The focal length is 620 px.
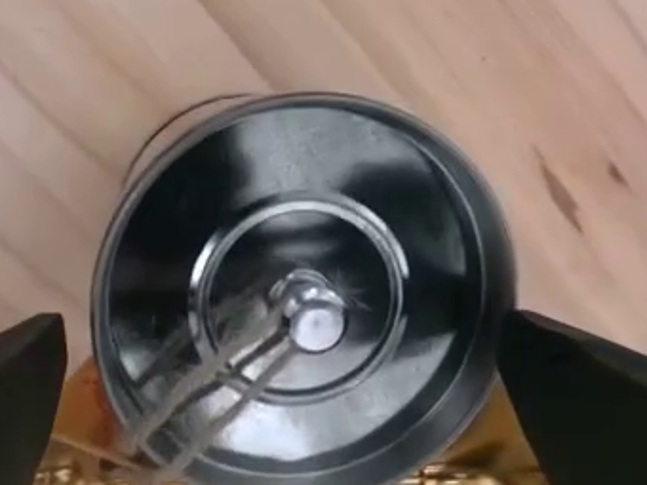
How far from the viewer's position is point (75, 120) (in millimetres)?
169

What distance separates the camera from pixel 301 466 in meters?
0.12

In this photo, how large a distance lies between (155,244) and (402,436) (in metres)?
0.06

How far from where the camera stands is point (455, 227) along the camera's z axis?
113 millimetres

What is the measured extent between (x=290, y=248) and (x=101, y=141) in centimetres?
9.4

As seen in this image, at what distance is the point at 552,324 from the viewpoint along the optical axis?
104 millimetres

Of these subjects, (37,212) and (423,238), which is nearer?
(423,238)

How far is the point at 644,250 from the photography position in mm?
224

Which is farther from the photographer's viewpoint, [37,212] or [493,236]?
[37,212]

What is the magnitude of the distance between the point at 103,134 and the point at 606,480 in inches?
5.72

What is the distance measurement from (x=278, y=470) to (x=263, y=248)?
0.04 metres

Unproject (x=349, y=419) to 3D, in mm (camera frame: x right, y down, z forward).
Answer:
(4, 33, 117)

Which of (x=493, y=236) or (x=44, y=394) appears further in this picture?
(x=493, y=236)

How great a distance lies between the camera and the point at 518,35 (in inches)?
7.71

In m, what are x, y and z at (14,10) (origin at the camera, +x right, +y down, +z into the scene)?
(-0.086, -0.065, 0.158)

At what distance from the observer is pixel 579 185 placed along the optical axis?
21.3cm

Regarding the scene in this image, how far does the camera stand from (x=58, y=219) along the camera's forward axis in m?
0.17

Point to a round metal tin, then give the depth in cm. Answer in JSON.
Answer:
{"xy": [303, 297], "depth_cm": 10.5}
